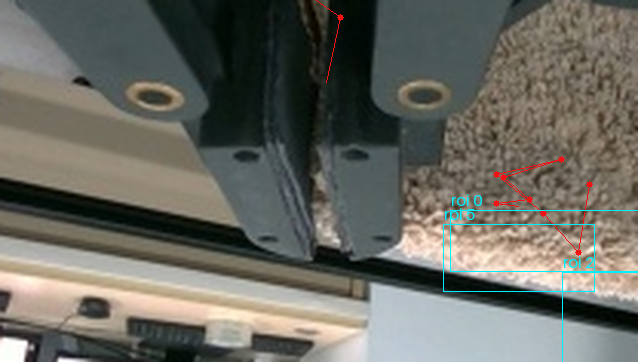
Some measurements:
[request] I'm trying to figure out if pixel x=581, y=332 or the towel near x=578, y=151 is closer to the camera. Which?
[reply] the towel near x=578, y=151
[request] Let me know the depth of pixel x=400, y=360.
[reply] 144.6 cm
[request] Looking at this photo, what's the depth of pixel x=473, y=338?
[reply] 152.8 cm
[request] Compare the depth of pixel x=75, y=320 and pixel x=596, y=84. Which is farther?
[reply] pixel x=75, y=320
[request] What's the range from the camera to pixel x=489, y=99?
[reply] 13.2 cm
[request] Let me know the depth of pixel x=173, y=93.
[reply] 7.5 cm
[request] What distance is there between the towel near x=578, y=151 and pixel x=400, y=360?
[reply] 137.4 cm
